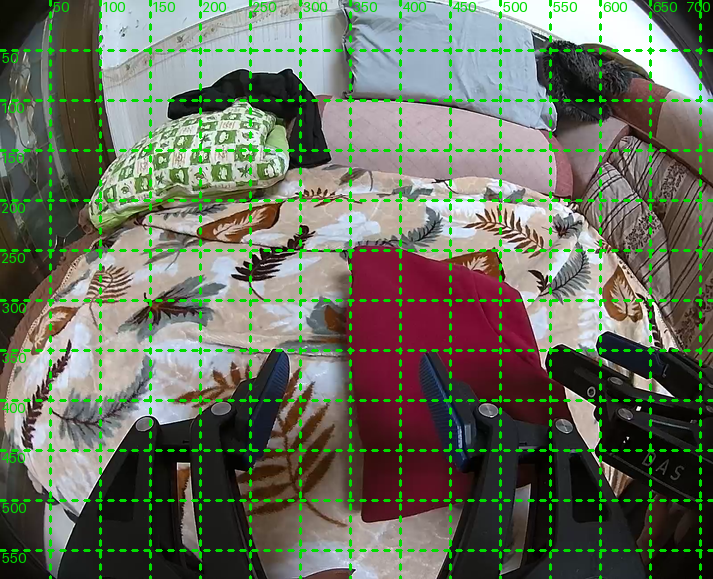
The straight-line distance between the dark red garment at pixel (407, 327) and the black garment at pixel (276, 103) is 623 millimeters.
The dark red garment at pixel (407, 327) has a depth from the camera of 236 millimeters.
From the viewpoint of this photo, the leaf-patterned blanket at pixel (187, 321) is 299 millimeters away.
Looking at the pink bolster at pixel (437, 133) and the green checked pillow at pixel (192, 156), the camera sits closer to the green checked pillow.
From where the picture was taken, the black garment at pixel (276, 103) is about 539 millimeters away.
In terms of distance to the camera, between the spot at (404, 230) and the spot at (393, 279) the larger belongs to the spot at (404, 230).
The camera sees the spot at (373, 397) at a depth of 196 millimeters.
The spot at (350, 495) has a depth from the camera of 174 millimeters.
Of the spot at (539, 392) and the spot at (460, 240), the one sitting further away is the spot at (460, 240).
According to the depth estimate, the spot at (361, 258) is 298 millimeters from the camera.
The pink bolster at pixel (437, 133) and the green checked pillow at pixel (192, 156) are 543 millimeters apart.
